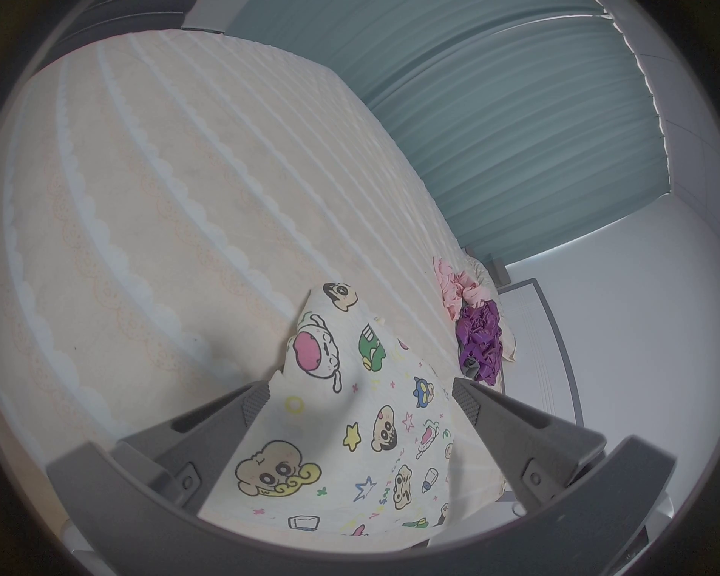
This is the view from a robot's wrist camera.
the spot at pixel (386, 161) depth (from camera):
24.1 in
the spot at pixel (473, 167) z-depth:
45.7 in
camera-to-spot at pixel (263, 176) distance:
7.9 in
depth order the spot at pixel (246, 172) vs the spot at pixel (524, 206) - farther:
The spot at pixel (524, 206)
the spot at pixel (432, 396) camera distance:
9.8 in
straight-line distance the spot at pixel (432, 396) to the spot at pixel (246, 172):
14.7 in
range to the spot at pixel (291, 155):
9.9 in
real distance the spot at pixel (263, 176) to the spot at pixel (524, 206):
71.8 in
